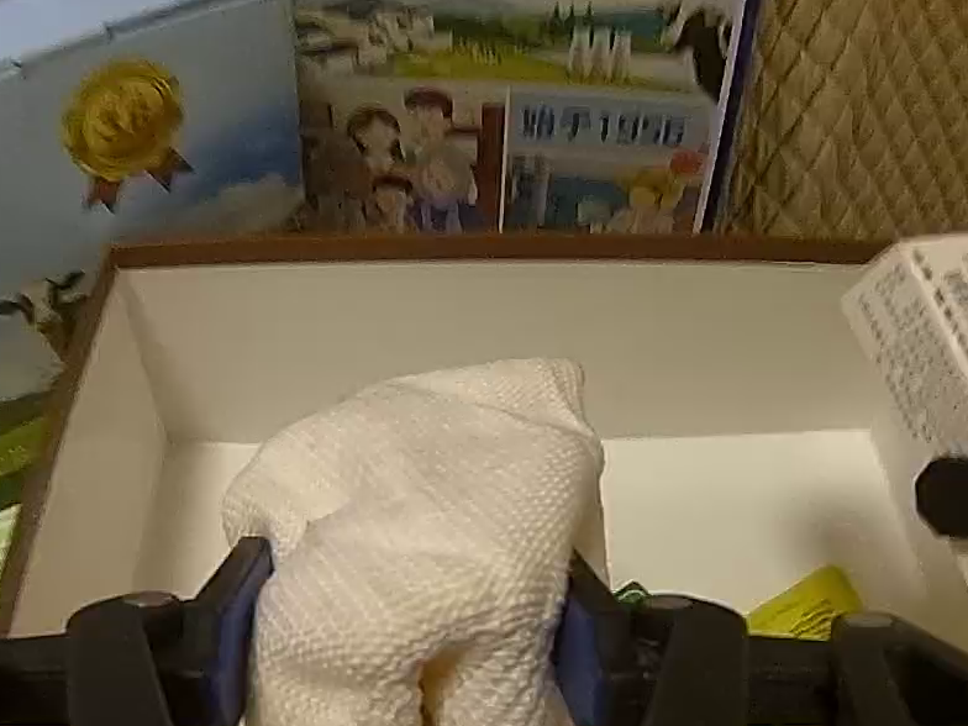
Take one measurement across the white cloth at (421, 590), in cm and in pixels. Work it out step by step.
True size ≈ 4.2 cm
Opposite edges: (259, 605), (565, 577)
Size in pixels = sqrt((565 - 259)^2 + (605 - 577)^2) = 307 px
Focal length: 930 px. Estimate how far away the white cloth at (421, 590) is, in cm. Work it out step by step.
Distance from the camera = focal length * true size / size in pixels = 930 * 4.2 / 307 = 12.7 cm
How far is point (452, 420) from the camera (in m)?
0.150
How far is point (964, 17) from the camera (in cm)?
61.5
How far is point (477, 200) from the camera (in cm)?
44.1
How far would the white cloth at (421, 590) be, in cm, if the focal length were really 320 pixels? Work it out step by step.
Distance from the camera = focal length * true size / size in pixels = 320 * 4.2 / 307 = 4.4 cm
